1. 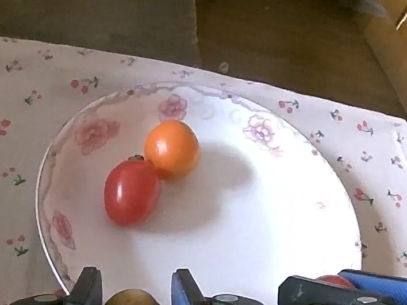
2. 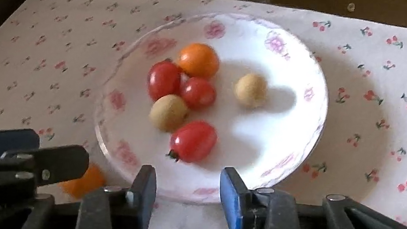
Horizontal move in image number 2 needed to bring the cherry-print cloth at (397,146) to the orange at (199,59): left.
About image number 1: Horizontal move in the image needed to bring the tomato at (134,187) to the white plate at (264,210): right.
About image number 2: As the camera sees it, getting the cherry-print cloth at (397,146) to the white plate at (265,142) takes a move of 11.4 cm to the left, 0.5 cm up and 2.1 cm forward.
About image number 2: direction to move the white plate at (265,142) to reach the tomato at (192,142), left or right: left
